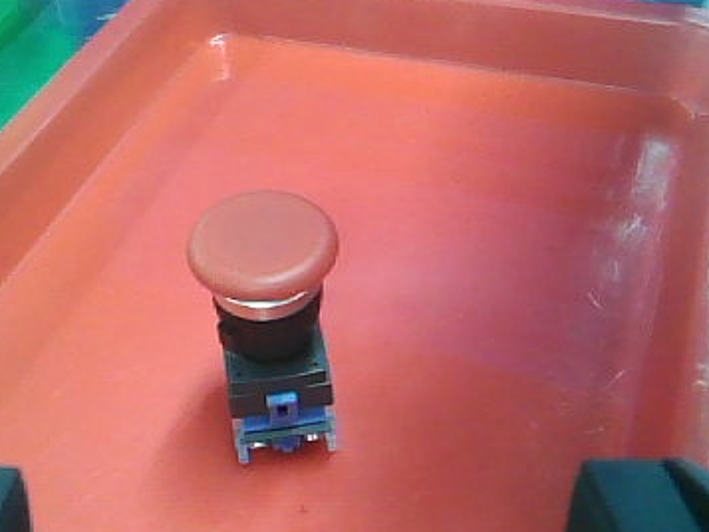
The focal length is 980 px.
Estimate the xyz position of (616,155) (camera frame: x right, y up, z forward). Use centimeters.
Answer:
(10.0, 4.2, 38.1)

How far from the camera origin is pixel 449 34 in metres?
0.42

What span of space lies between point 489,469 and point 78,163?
0.659 ft

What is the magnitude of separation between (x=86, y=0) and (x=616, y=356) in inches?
12.83

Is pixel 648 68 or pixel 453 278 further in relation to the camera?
pixel 648 68

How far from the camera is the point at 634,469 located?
0.369ft

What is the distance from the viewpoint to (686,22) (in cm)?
39.0

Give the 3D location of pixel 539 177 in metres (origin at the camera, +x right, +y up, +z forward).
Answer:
(0.070, 0.033, 0.375)

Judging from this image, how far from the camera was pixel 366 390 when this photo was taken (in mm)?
305

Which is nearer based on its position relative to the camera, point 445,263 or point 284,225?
point 284,225

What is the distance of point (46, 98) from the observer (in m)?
0.37

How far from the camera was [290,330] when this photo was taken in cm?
25.5

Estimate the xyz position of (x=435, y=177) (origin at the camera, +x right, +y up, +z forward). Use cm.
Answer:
(3.1, 3.4, 37.7)

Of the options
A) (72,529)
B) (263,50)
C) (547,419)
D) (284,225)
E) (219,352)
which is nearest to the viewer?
(284,225)

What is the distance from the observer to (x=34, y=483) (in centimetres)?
28.4

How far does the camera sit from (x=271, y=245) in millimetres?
244

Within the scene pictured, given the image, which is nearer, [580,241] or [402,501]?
[402,501]

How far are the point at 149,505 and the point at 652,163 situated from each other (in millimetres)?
225

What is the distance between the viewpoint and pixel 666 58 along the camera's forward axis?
15.63 inches

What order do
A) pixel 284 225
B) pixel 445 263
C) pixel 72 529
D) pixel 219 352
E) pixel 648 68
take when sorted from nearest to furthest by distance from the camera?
pixel 284 225, pixel 72 529, pixel 219 352, pixel 445 263, pixel 648 68

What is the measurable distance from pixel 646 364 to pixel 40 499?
0.18m

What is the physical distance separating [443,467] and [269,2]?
0.24 meters

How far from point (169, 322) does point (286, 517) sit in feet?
0.28
